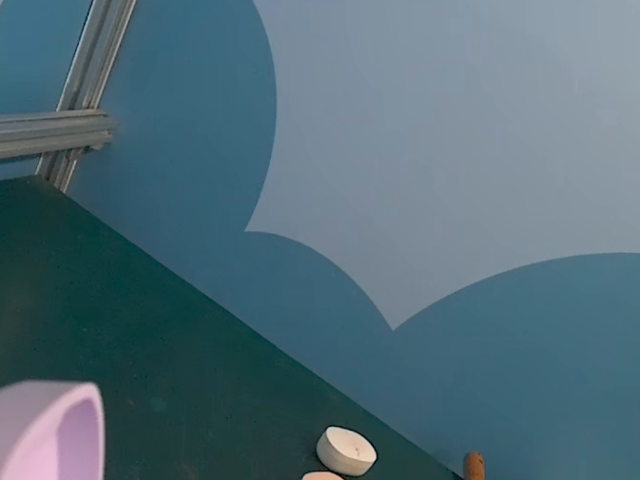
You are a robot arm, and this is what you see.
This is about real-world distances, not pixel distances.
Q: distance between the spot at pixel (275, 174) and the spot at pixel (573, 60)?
31.6 centimeters.

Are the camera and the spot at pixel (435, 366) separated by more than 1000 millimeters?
No.

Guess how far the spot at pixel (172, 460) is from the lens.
48.7 centimeters.

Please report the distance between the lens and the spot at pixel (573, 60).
69.6 centimeters.

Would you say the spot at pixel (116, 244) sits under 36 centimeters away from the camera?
No.

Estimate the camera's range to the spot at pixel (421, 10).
71.1 centimeters.

